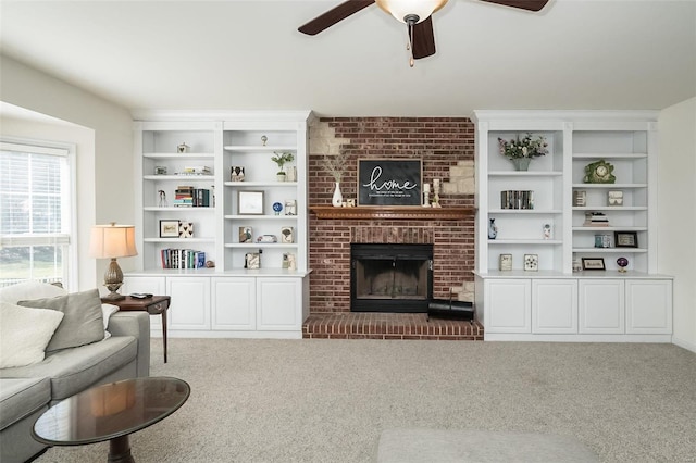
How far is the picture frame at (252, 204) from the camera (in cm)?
512.1
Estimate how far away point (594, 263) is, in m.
4.973
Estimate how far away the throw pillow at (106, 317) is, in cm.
317.2
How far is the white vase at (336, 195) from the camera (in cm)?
503.9
